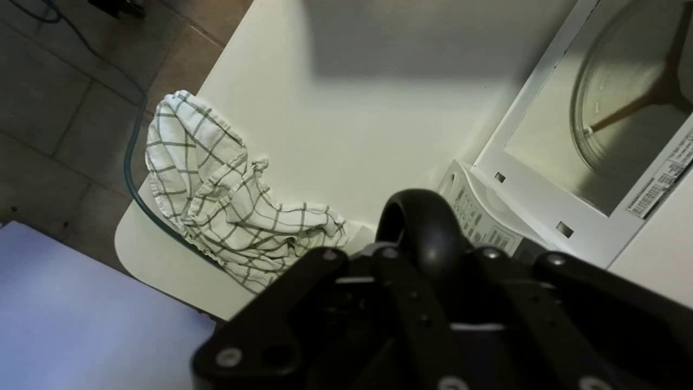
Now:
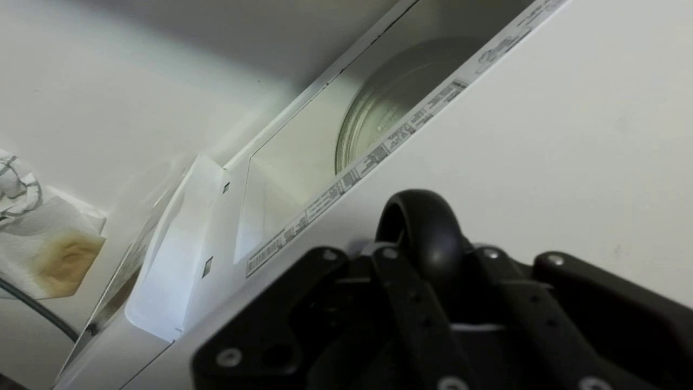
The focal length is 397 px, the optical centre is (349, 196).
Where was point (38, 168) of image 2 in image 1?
[342, 209]
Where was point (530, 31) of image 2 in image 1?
out of view
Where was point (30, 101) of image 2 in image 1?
[331, 163]
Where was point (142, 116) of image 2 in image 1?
[405, 146]
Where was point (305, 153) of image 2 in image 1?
[544, 130]
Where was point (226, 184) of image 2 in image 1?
[495, 174]
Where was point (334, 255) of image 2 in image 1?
on the gripper
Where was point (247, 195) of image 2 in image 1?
[543, 174]
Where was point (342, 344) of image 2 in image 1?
on the gripper
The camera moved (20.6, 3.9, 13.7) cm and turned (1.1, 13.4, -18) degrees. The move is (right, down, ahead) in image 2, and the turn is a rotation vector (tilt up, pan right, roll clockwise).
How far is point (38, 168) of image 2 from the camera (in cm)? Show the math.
In image 1: (342, 209)
Lens distortion: small
Corrected for the turn = (342, 209) rotated by (-1.1, -13.4, 18) degrees = (243, 199)
Shift in x = 243 - 38 = 205 px
Pixels from centre = 243 - 349 = -106 px
Depth = (focal length · move right - pixels from centre · move ahead) / shift = (397 · 20.6 - (-106) · 13.7) / 205 = (8178.2 - (-1452.2)) / 205 = 9630.4 / 205 = 47.0 cm
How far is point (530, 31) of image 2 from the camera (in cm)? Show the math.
In image 1: out of view, so can't triangulate
Estimated depth ≈ 20.5 cm
